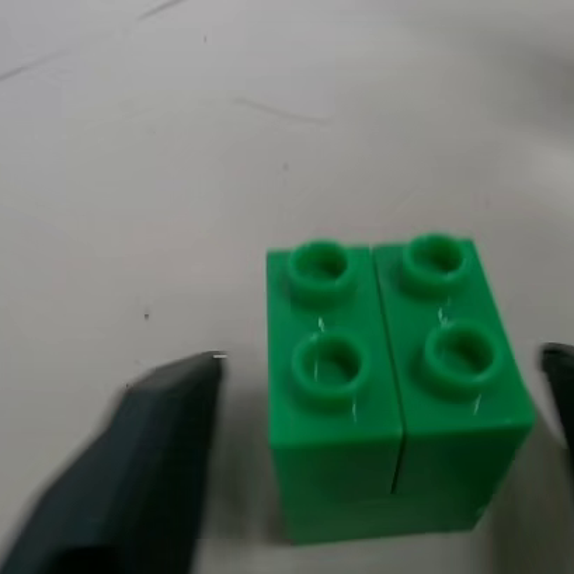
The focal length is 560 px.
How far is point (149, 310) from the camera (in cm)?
11.9
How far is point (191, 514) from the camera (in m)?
0.082
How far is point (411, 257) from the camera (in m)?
0.084
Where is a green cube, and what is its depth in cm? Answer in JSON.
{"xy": [468, 413], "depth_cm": 7.1}
